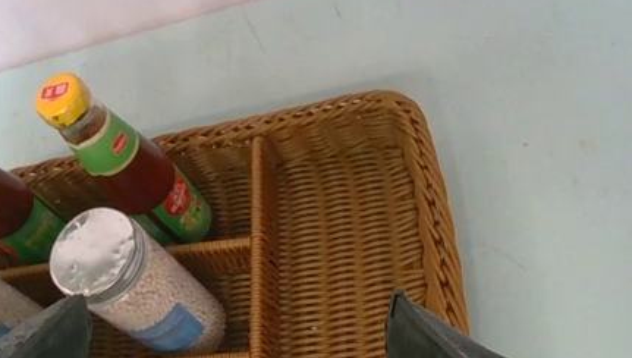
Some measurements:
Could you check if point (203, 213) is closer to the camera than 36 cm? no
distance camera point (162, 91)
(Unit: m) Relative to the camera, point (162, 91) sits at a depth of 0.626 m.
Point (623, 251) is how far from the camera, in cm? The distance between the lens and point (623, 251) is 44.0 cm.
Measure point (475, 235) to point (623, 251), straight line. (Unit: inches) Point (475, 235) and point (623, 251) sit about 3.7 in from each other.
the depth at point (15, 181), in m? In camera coordinates, point (15, 181) has a depth of 0.461 m.
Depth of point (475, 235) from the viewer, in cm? In this image, the depth of point (475, 235) is roughly 47.0 cm.
